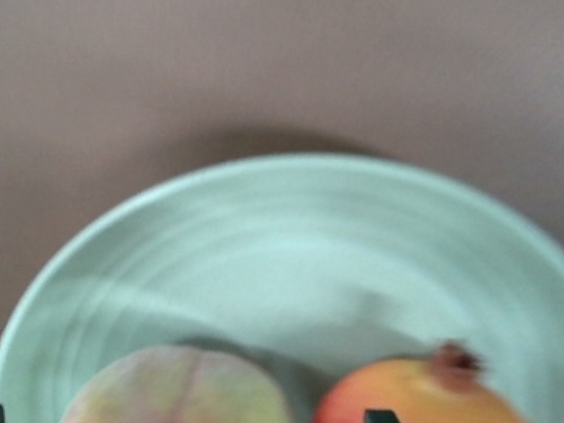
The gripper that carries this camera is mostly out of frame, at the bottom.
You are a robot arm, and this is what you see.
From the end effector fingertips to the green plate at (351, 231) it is 8.2 cm.
